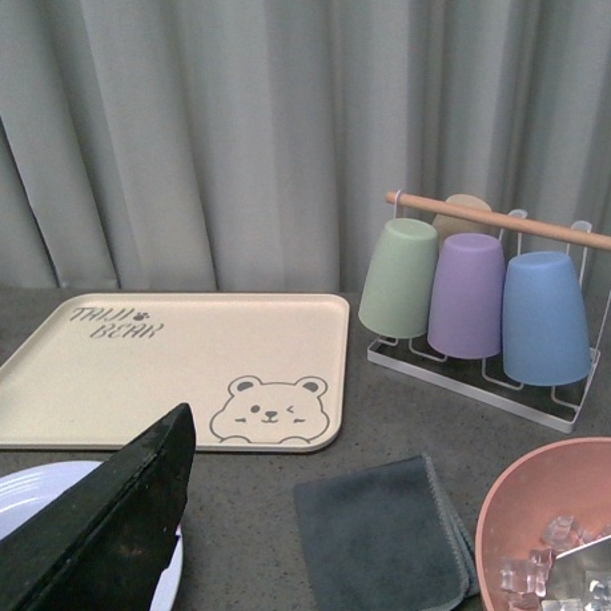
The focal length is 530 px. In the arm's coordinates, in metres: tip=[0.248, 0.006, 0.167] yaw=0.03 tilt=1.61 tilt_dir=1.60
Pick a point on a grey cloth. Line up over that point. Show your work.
Grey cloth: pixel (378, 530)
Going straight down, the gripper lands: below the image
Gap right in the image: about -0.001 m
Gap up in the image: about 0.197 m
Image right, in the arm's axes = (cos(yaw), sin(yaw)) = (cos(0.03), sin(0.03)) = (1.000, 0.030)
Image up, in the arm's axes = (-sin(yaw), cos(yaw)) = (-0.030, 1.000)
Move = gap right * image right + gap up * image up = -0.001 * (1.000, 0.030) + 0.197 * (-0.030, 1.000) = (-0.007, 0.197) m
Goal = tip + move = (0.248, 0.006) + (-0.007, 0.197) = (0.241, 0.203) m
Distance to move = sqrt((-0.007)^2 + 0.197^2) = 0.197 m
Lined up before moving (within 0.02 m)? 0.197 >= 0.02, so no
